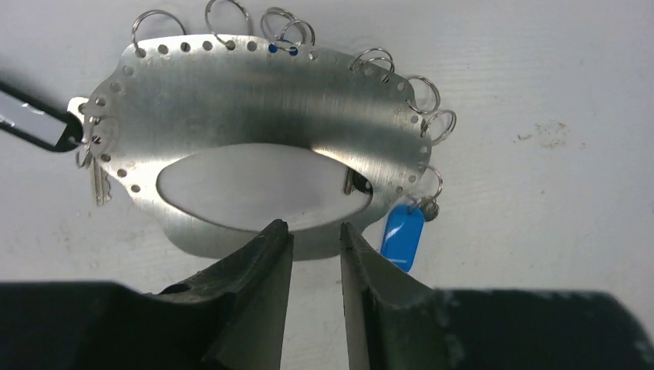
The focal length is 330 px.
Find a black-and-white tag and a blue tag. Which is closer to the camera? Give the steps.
Black-and-white tag: pixel (31, 124), depth ≈ 15.3 cm
Blue tag: pixel (403, 235), depth ≈ 20.4 cm
Compare the depths: 15.3 < 20.4
Closer to the camera: black-and-white tag
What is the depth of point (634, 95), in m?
0.215
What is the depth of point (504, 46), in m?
0.188
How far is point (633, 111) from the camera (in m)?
0.218
